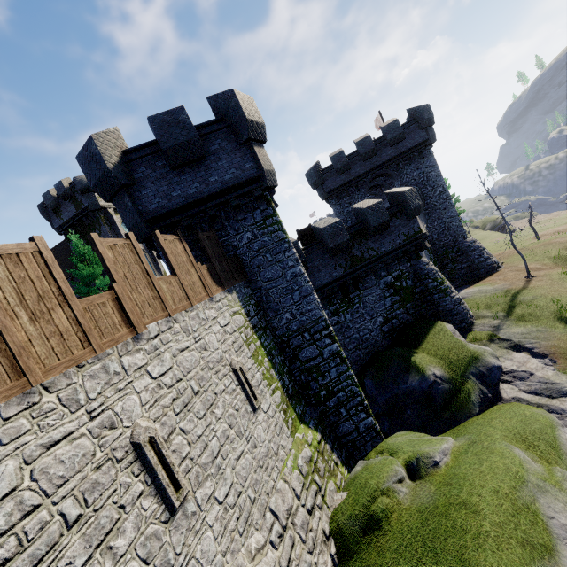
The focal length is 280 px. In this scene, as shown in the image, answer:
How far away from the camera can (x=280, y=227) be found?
11820 mm

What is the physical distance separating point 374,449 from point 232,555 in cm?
781

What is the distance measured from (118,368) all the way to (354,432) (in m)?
10.7

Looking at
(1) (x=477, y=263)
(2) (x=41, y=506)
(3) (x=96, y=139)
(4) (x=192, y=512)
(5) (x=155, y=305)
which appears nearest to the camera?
(2) (x=41, y=506)

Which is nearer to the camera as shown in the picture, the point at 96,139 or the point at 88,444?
the point at 88,444

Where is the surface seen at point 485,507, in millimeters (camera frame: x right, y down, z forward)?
(4878, 5391, 6832)

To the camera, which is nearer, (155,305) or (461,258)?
(155,305)

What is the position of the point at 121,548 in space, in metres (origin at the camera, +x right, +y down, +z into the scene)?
(-2.33, 3.82, 4.08)

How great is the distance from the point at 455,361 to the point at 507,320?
224 inches

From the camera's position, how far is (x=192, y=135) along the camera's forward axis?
10148 millimetres

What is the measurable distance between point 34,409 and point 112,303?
7.03ft

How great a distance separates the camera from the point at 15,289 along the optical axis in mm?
4184

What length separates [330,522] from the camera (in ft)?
28.2

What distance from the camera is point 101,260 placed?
5738 millimetres

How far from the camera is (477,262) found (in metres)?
24.9

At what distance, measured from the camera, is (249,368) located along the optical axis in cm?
897

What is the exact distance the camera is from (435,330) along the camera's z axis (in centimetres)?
1688

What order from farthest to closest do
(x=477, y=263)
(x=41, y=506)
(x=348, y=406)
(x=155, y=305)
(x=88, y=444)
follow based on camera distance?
(x=477, y=263) > (x=348, y=406) > (x=155, y=305) > (x=88, y=444) > (x=41, y=506)

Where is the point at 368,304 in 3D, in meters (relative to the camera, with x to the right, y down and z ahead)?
(5.47, 1.35, 18.33)

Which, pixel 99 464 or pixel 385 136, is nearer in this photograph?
pixel 99 464

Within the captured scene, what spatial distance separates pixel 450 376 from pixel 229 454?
11960mm

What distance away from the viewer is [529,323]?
15969 millimetres

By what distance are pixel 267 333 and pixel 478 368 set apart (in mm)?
10583
